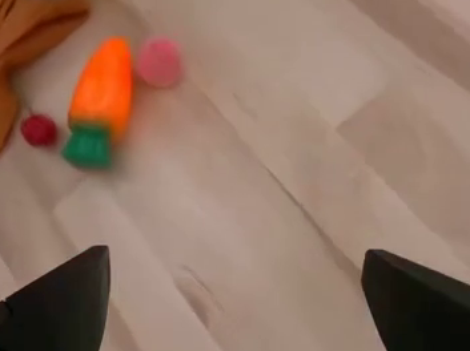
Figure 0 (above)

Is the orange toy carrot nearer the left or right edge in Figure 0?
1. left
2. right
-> 1
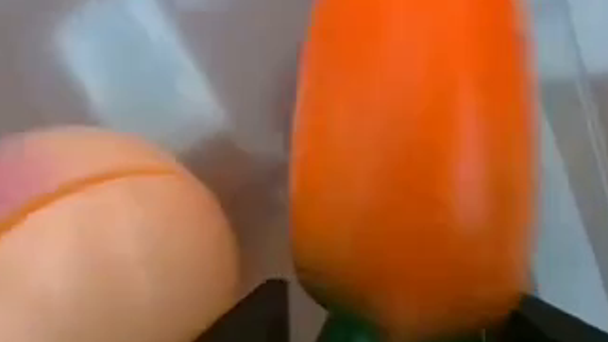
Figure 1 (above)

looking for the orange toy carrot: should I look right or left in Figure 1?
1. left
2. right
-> 2
